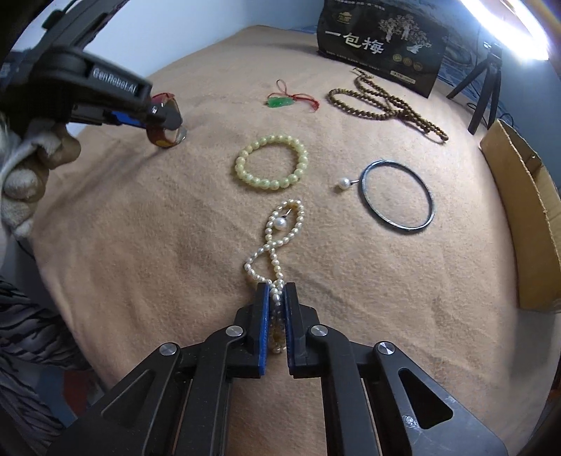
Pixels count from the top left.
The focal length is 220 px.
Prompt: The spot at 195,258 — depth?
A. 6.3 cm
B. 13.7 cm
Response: B

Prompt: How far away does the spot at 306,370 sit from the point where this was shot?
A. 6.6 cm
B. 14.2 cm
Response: A

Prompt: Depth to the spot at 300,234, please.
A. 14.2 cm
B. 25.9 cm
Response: A

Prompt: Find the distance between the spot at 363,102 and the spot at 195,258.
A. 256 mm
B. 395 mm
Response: A

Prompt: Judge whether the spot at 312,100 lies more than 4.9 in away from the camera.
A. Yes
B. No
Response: A

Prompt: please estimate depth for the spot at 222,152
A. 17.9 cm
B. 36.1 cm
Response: A

